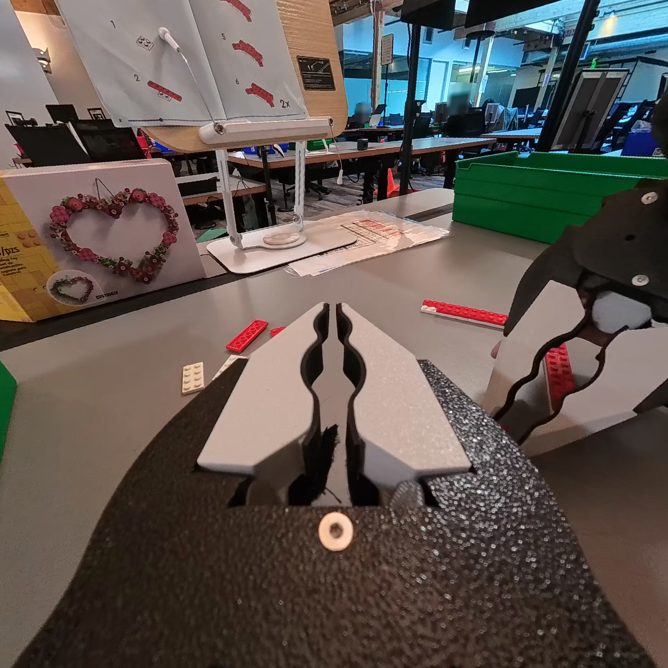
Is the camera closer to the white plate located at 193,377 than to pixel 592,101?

yes

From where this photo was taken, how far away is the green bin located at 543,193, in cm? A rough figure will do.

42

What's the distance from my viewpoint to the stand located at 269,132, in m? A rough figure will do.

0.37

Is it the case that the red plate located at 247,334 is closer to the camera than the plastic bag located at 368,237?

yes

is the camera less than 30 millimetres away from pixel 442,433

no

